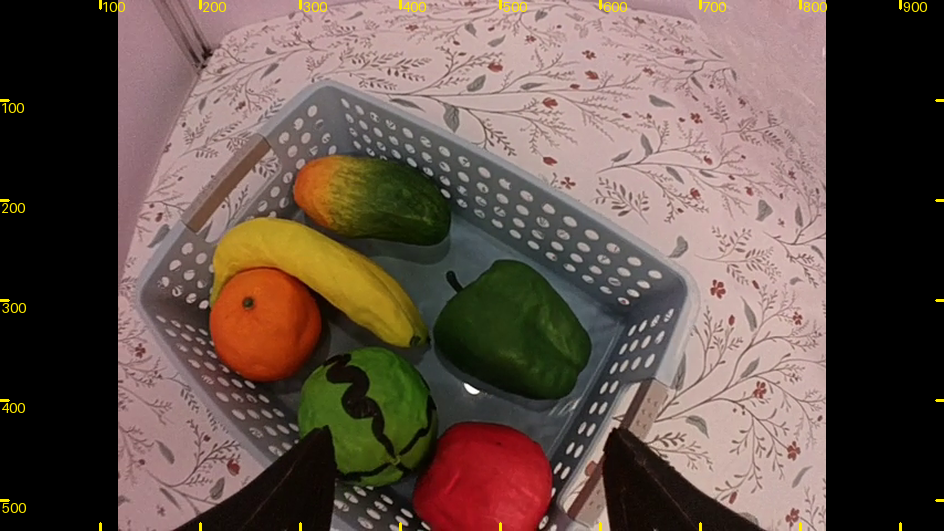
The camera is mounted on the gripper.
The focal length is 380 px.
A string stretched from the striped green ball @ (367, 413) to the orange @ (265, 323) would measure 82 mm.
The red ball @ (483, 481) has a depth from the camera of 157 mm.
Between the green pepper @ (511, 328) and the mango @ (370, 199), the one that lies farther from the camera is the mango.
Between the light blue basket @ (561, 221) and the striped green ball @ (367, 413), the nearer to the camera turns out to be the striped green ball.
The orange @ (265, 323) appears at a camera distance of 192 mm.
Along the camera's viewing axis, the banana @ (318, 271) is 203 mm out.
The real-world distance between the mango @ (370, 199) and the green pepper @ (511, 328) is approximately 121 mm.
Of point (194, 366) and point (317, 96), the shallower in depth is point (194, 366).
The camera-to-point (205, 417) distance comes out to 228 mm.
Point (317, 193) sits 238 mm from the camera.
